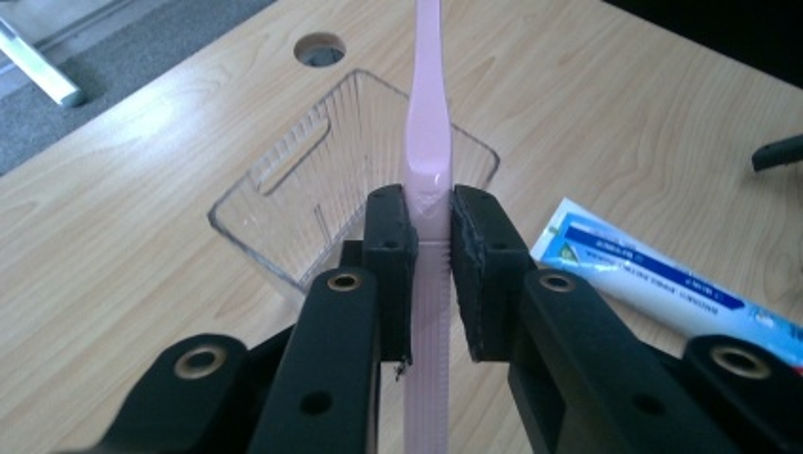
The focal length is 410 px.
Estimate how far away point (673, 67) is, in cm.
39.1
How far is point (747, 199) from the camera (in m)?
0.32
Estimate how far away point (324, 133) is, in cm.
22.1
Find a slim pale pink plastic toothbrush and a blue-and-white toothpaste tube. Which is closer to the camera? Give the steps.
Slim pale pink plastic toothbrush: pixel (427, 176), depth ≈ 10.0 cm
Blue-and-white toothpaste tube: pixel (580, 246), depth ≈ 28.2 cm
Depths: 10.0 < 28.2
Answer: slim pale pink plastic toothbrush
